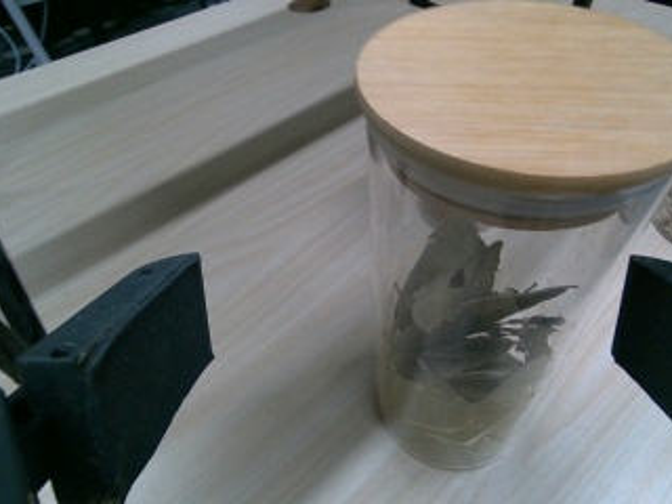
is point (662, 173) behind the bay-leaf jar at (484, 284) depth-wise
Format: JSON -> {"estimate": false}
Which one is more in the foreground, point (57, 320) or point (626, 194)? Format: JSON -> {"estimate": "point (626, 194)"}
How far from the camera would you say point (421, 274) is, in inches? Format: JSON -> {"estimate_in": 4.1}
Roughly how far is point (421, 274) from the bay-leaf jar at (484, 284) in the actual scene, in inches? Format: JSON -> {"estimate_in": 0.6}
